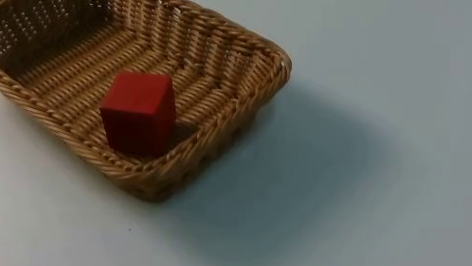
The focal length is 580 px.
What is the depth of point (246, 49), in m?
0.526
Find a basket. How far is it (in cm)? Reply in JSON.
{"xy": [201, 19], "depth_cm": 55.1}
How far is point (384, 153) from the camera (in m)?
0.510
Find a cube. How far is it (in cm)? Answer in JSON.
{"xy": [138, 112], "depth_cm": 47.2}
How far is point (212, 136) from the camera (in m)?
0.446
